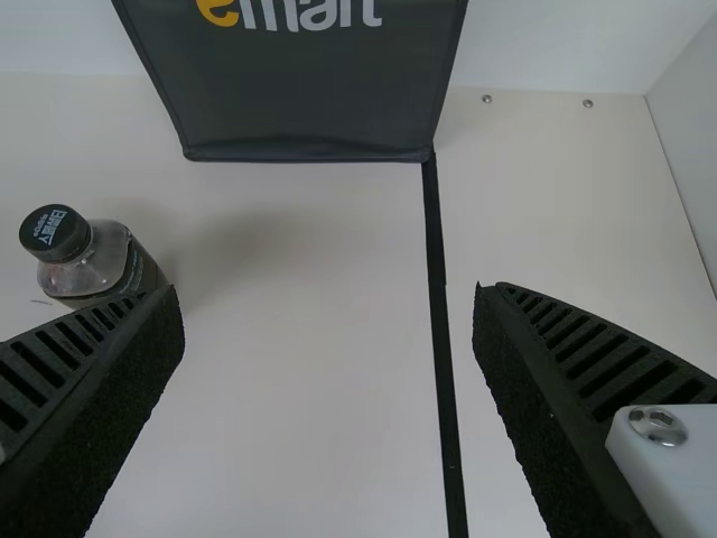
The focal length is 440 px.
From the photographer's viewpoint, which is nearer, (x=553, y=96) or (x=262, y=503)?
(x=262, y=503)

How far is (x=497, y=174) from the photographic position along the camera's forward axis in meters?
0.539

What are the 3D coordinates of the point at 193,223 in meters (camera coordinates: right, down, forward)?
(-0.186, -0.050, 0.490)

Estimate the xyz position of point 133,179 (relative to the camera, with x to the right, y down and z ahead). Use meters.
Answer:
(-0.264, -0.104, 0.511)

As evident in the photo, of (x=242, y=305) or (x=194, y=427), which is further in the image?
(x=242, y=305)

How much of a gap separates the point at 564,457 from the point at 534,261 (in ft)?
1.493

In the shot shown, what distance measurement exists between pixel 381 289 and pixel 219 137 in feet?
0.827

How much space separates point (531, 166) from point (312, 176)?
273mm

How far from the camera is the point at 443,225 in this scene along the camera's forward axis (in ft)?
1.654

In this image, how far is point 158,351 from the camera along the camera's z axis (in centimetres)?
10.2

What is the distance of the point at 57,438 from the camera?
65 millimetres

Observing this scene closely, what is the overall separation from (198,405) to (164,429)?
3.6 centimetres

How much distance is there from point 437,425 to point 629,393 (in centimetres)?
36.2

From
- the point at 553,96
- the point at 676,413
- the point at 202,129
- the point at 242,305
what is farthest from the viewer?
the point at 553,96

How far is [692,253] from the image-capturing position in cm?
50.6

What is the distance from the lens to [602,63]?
1.851 feet

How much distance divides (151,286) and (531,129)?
491mm

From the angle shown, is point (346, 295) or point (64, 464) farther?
point (346, 295)

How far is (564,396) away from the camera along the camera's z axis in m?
0.074

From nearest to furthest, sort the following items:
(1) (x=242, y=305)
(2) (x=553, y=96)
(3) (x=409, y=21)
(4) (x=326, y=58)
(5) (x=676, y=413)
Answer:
(5) (x=676, y=413) → (3) (x=409, y=21) → (4) (x=326, y=58) → (1) (x=242, y=305) → (2) (x=553, y=96)

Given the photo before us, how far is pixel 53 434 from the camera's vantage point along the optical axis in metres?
0.066

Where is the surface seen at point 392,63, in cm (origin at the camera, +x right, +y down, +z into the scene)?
(3.1, -19.0, 40.5)

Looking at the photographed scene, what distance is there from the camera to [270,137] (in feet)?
1.618
